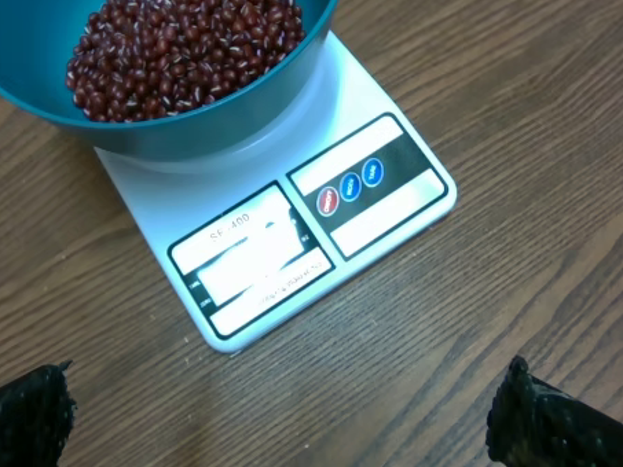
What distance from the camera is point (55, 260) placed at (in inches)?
9.66

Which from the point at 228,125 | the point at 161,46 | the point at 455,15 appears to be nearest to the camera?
the point at 228,125

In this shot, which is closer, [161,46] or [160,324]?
[161,46]

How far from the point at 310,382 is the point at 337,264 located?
0.199 ft

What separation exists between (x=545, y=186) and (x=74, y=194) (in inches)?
10.66

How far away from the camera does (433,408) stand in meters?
0.219

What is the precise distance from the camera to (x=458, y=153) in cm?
26.2

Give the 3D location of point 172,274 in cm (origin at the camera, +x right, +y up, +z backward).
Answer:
(-7.0, -2.1, -22.3)

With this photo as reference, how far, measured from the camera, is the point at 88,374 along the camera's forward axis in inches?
8.88

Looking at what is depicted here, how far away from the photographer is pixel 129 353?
22.9 centimetres

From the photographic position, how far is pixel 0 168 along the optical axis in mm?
265

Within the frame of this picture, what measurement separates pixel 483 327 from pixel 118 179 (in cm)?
20.7

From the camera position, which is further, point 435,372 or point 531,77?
point 531,77

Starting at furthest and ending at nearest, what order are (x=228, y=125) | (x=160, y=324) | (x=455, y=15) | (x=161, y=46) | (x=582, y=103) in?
(x=455, y=15) → (x=582, y=103) → (x=160, y=324) → (x=161, y=46) → (x=228, y=125)

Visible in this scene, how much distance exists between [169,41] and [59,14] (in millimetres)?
70

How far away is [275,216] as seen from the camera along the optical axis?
0.231 m

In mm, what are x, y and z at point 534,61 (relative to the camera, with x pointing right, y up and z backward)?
(137, 106, -280)

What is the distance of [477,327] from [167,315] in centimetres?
16.2

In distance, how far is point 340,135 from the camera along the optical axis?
0.796 feet

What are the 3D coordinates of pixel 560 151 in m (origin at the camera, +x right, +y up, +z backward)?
(0.142, 0.047, -0.261)

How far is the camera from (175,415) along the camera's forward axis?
0.219m

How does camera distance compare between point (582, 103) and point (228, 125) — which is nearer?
point (228, 125)

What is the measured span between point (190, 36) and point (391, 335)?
17.8 cm
